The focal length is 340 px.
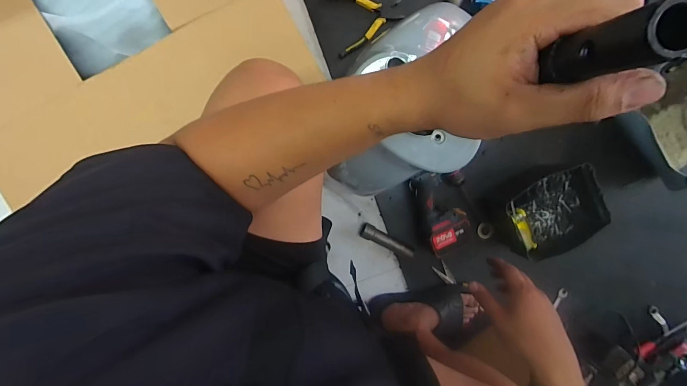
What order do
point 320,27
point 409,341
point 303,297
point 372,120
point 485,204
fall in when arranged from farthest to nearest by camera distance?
point 485,204
point 320,27
point 409,341
point 303,297
point 372,120

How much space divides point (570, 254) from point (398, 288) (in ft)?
1.742

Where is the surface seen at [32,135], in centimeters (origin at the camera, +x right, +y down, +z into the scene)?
(-52.6, -9.8, 56.9)

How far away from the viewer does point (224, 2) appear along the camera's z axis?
1.908ft

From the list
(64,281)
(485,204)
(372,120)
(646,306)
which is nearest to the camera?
(64,281)

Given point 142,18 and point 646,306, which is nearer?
point 142,18

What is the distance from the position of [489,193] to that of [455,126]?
800 mm

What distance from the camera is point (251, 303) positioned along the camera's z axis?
22.7cm

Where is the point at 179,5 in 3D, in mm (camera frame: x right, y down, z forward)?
(-280, -321, 576)

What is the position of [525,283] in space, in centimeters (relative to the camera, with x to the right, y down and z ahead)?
(25.2, 12.6, 46.5)

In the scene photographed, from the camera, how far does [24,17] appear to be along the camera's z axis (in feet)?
1.903

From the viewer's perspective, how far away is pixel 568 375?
1.316 ft

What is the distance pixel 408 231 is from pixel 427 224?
0.305 ft

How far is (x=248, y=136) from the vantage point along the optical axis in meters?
0.290

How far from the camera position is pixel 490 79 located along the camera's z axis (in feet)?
0.623

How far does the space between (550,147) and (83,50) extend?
3.535ft

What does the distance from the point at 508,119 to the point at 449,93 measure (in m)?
0.038

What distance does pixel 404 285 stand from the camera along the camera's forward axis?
93.9cm

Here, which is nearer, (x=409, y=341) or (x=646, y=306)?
(x=409, y=341)

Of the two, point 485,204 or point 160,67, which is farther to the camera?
point 485,204

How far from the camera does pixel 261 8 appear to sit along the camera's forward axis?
1.911ft

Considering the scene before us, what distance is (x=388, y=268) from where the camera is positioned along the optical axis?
3.043 feet
